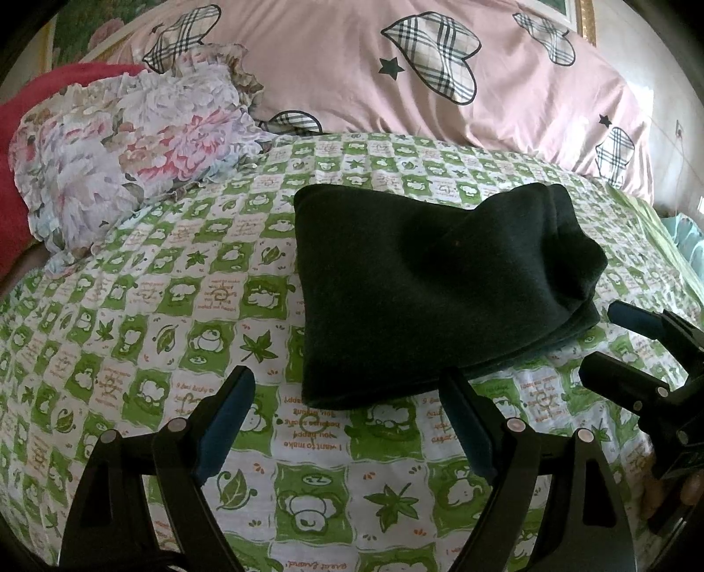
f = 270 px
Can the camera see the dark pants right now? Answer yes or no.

yes

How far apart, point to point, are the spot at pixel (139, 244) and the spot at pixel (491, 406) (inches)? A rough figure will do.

14 inches

